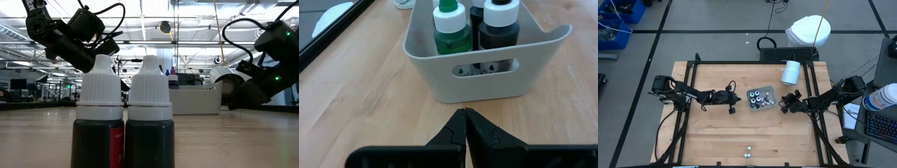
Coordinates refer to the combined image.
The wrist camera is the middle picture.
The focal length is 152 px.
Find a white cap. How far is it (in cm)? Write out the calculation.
Position in the image: (500, 21)
Edge pixels: (483, 13), (517, 13)
Apparent span = 517 − 483 = 34 px
True span ≈ 2.9 cm
Distance = focal length × true span / apparent span = 152 × 2.9 / 34 = 13.0 cm
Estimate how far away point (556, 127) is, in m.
0.15
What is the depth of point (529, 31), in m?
0.18
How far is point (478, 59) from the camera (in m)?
0.13
